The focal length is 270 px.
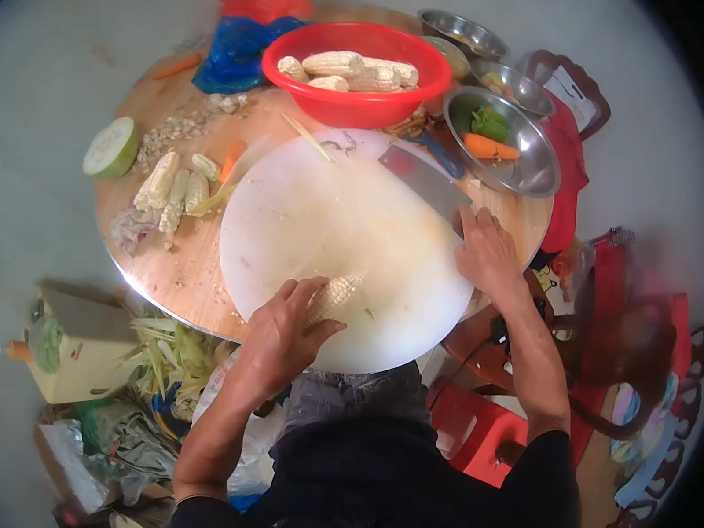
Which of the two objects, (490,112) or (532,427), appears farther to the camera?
(490,112)

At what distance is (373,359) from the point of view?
373 millimetres

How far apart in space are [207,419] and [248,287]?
0.20 meters

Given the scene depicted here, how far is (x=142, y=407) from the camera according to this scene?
0.64m

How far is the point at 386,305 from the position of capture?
1.285 ft

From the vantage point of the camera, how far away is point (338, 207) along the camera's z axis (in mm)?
428

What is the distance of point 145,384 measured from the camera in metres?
0.71

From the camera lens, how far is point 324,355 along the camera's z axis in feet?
1.22

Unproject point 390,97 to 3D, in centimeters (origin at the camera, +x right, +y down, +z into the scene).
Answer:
(7.8, -29.9, 42.1)

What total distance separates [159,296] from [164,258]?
7.1 cm

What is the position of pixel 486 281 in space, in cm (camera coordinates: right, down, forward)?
(18.2, 2.2, 33.2)

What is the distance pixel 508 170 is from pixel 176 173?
0.69m

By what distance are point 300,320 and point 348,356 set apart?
0.12 meters

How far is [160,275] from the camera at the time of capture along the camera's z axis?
39.6 cm

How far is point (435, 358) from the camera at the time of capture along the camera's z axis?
42.01 inches

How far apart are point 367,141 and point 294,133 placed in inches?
6.42

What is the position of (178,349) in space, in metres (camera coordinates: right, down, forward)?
(-0.548, 0.276, 0.707)

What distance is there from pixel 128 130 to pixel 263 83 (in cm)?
33.7

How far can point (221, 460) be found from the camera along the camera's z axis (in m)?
0.24
